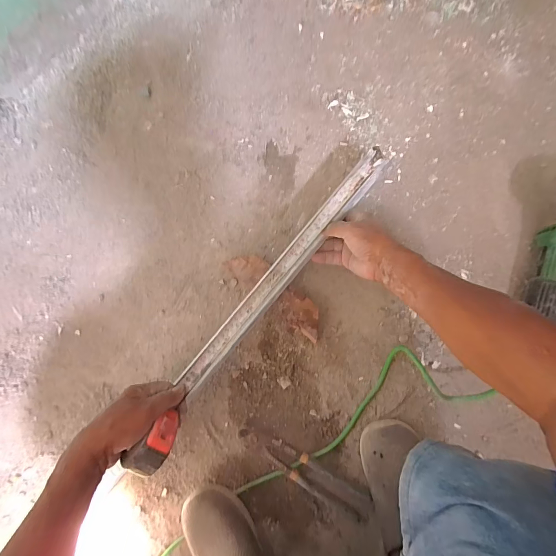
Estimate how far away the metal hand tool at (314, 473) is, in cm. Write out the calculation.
Opposite edges: (241, 428), (370, 514)
Actual size parallel to the image plane ~ 24.3 cm
Size in pixels = sqrt((370 - 241)**2 + (514 - 428)**2) = 155 px
Focal length ~ 320 px
Distance from the camera = focal length * actual size / size in pixels = 320 * 24.3 / 155 = 50.2 cm
